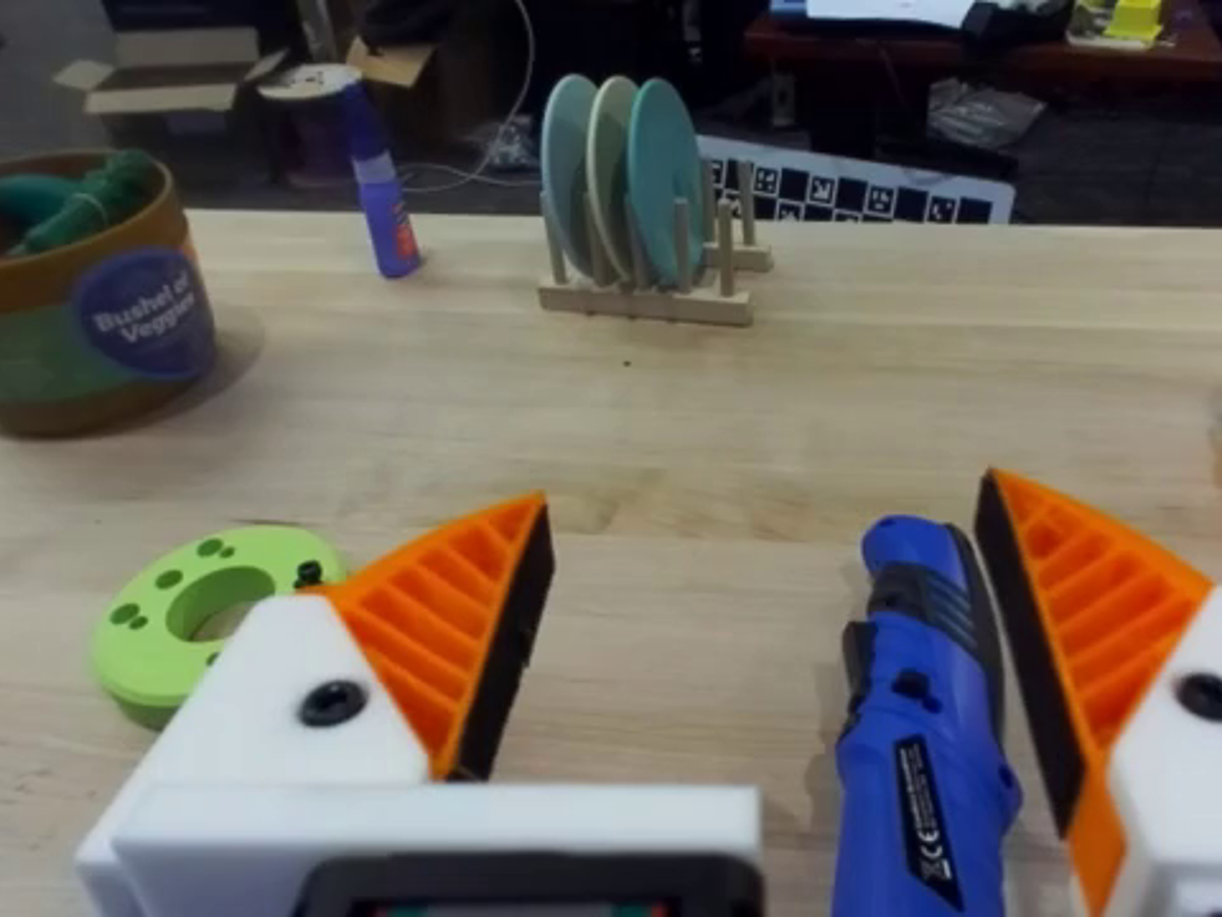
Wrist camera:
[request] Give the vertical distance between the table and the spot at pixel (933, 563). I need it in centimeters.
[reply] 3.7
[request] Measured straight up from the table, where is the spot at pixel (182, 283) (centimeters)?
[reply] 5.8
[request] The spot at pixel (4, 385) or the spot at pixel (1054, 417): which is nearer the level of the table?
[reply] spot at pixel (1054, 417)
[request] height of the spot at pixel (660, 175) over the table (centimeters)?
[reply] 8.2
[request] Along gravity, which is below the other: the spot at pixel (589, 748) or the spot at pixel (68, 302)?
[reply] spot at pixel (589, 748)
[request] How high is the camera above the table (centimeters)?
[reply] 28.7
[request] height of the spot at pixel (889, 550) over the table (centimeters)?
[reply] 3.1
